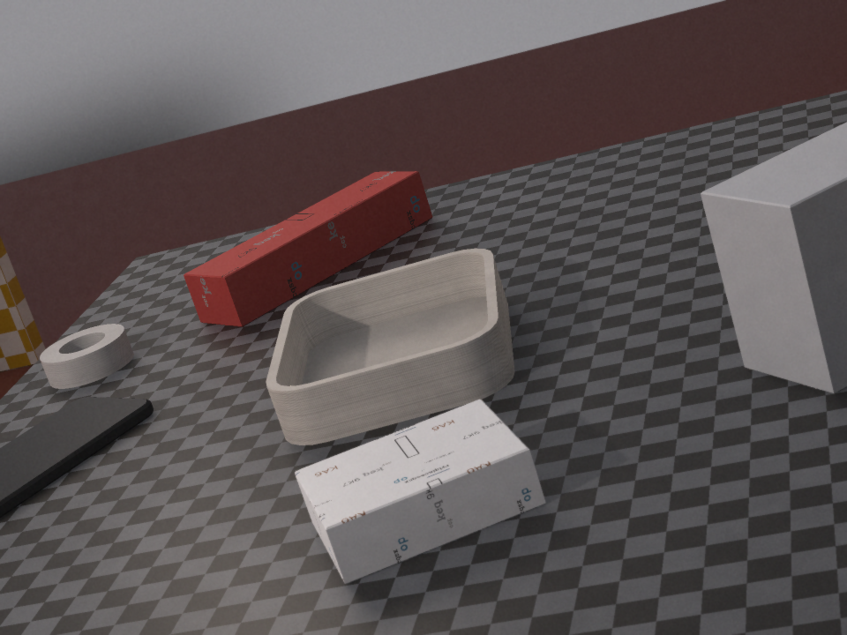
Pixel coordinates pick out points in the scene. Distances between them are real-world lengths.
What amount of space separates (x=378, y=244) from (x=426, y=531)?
1.557ft

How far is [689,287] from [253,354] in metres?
0.281

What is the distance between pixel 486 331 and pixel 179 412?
0.219m

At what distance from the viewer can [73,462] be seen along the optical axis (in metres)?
0.970

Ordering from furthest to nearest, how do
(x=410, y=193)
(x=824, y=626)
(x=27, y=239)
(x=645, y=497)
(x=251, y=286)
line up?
(x=27, y=239) → (x=410, y=193) → (x=251, y=286) → (x=645, y=497) → (x=824, y=626)

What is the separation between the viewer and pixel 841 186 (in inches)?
29.65

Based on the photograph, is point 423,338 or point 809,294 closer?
point 809,294

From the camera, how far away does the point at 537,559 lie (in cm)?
71.0

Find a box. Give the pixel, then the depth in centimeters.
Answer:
[307,248], 115.3 centimeters

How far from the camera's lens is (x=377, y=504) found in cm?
73.7

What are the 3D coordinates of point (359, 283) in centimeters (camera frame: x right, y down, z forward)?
(-3.9, -2.0, 103.0)

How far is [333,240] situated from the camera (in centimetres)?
116.8

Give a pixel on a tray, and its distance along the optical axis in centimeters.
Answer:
(386, 333), 101.7 centimeters

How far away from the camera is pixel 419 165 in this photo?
4.649m

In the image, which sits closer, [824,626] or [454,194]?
[824,626]

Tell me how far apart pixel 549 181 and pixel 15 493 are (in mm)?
468

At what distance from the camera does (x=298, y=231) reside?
1.159 m

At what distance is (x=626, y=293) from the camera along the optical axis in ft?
3.181

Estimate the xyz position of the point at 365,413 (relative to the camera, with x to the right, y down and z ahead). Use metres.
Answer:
(-0.030, 0.050, 0.891)
